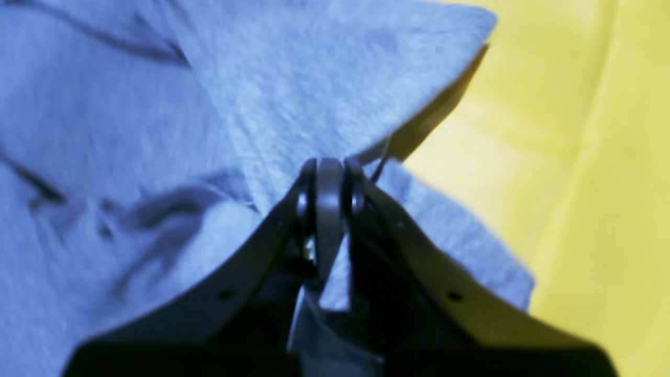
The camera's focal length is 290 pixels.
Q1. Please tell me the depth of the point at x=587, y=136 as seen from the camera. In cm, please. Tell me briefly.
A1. Measured from the camera, the point at x=587, y=136 is 17.7 centimeters away.

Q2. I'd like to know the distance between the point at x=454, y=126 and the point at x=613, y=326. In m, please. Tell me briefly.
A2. Going straight from the point at x=454, y=126 to the point at x=613, y=326 covers 0.142 meters.

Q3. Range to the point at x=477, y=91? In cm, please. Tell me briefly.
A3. The point at x=477, y=91 has a depth from the camera of 18.4 centimeters.

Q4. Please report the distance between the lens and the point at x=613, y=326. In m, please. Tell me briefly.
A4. The point at x=613, y=326 is at a depth of 0.157 meters.

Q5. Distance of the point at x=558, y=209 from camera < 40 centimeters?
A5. yep

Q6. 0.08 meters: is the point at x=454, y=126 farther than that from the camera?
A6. yep

